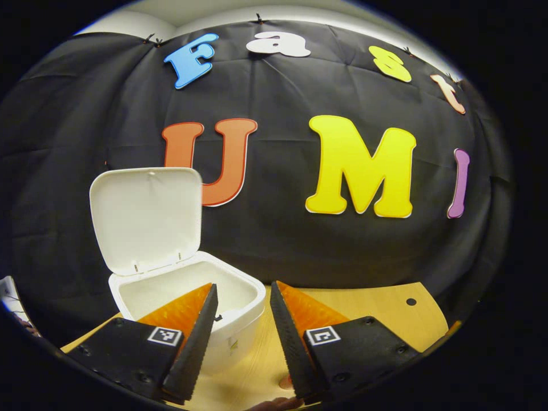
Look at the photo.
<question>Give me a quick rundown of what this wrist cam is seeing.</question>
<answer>Two dark gripper fingers with orange inner parts and square black-and-white markers reach in over a light tabletop. A white container with its lid flipped up sits ahead of them, to the left. Behind it hangs a dark backdrop with big colorful letters on it.</answer>
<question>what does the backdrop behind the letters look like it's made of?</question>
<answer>It looks like black fabric.</answer>
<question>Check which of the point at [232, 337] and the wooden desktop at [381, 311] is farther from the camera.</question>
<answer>Between the point at [232, 337] and the wooden desktop at [381, 311], the more distant from the lens is the wooden desktop.</answer>
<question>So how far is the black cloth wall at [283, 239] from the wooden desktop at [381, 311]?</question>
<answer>From the black cloth wall at [283, 239] to the wooden desktop at [381, 311] it is 0.438 m.</answer>
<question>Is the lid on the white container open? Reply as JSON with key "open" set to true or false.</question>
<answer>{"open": true}</answer>
